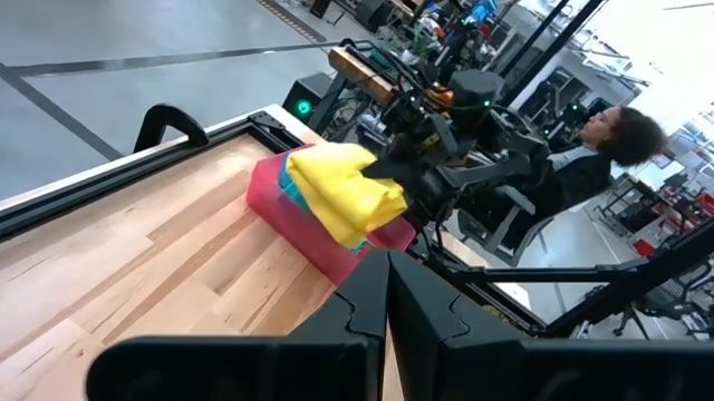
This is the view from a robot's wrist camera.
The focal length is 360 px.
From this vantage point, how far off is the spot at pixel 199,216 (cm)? I'd estimate 48.7 cm.
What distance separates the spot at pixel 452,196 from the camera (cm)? That's 50.1 cm.
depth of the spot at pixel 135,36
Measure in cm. That's 250.2 cm.
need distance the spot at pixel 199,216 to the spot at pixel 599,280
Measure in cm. I'd say 67.1 cm.
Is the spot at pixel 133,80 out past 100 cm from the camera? Yes.
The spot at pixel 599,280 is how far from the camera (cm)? It's about 63.6 cm away.
